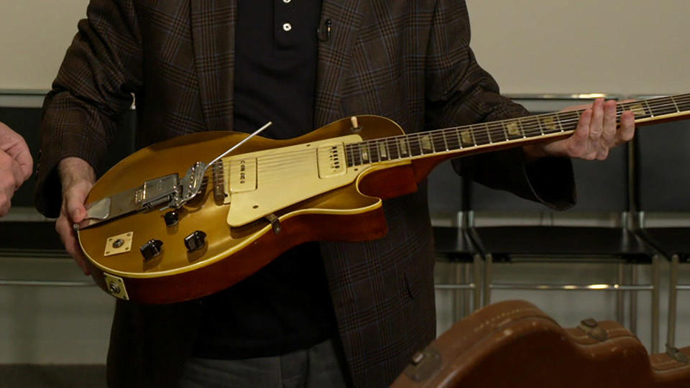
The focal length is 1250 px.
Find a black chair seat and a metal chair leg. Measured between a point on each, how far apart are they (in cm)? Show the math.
Black chair seat: at (560, 241), depth ≈ 298.2 cm
Metal chair leg: at (655, 302), depth ≈ 300.8 cm
Difference across the image ≈ 27.5 cm
Depth difference = 300.8 − 298.2 = 2.6 cm
Distance = √(difference across the image² + depth difference²) = √(27.5² + 2.6²) = 27.6 cm
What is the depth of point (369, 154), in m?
1.613
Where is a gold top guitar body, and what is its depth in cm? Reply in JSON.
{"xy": [236, 214], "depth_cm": 156.7}
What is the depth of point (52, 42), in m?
3.153
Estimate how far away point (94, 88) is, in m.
1.781
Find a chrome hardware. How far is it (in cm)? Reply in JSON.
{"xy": [155, 192], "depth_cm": 162.0}
